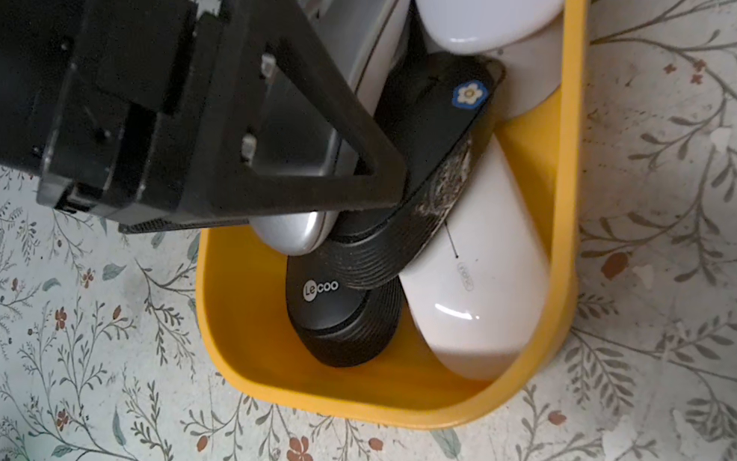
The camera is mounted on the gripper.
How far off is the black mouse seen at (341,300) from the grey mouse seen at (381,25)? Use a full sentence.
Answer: The straight-line distance between the grey mouse seen at (381,25) and the black mouse seen at (341,300) is 4.1 inches.
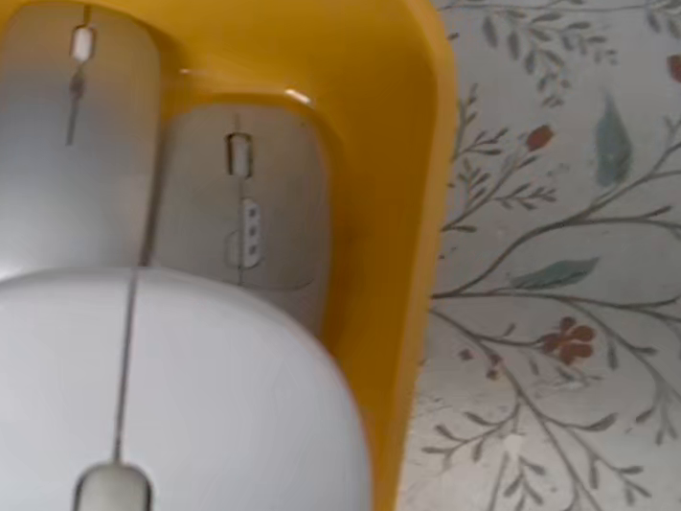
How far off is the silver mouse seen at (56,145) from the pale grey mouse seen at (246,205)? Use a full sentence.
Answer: The straight-line distance between the pale grey mouse seen at (246,205) and the silver mouse seen at (56,145) is 2.5 inches.
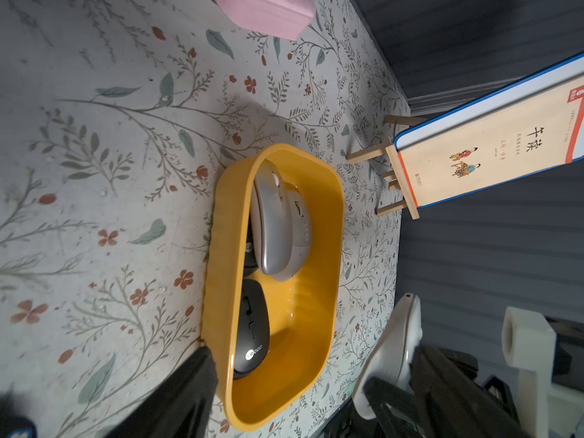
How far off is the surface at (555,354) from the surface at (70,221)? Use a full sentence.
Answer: The straight-line distance between the surface at (70,221) and the surface at (555,354) is 12.1 inches.
